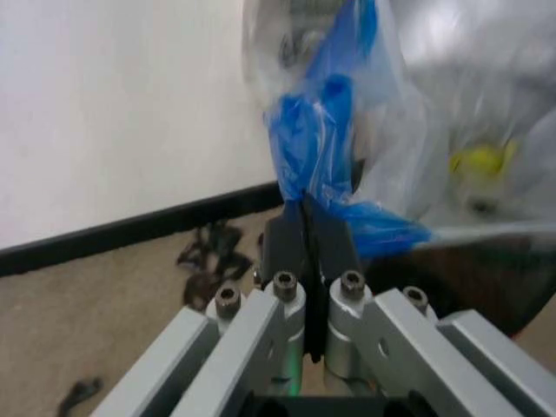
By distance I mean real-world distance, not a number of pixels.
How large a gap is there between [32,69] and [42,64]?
0.014 metres

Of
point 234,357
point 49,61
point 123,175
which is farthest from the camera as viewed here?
point 123,175

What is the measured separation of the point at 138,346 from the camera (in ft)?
1.419

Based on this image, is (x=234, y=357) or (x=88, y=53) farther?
(x=88, y=53)

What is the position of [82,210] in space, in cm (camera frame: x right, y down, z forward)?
(-34.6, -0.1, 50.2)

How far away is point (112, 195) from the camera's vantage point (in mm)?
500

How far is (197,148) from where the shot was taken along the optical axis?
1.613ft

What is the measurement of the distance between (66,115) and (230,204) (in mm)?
282

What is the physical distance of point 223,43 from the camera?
0.423 metres

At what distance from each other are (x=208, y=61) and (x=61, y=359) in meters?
0.409

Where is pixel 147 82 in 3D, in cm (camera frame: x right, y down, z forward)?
(-19.5, -14.6, 42.5)

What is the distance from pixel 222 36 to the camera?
1.370ft

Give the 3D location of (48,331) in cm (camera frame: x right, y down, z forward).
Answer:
(-37.3, 14.7, 45.8)

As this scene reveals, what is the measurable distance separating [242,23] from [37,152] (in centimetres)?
35.5

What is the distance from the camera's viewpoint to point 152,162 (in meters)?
0.487

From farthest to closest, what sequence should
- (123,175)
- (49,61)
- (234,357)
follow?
(123,175), (49,61), (234,357)

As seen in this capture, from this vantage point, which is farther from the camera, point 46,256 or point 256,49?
point 46,256

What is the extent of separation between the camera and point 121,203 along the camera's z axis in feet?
1.674

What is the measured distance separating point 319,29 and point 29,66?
408mm

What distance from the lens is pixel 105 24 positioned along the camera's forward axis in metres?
0.380

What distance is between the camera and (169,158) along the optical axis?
0.490m

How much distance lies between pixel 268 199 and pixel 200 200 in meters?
0.133
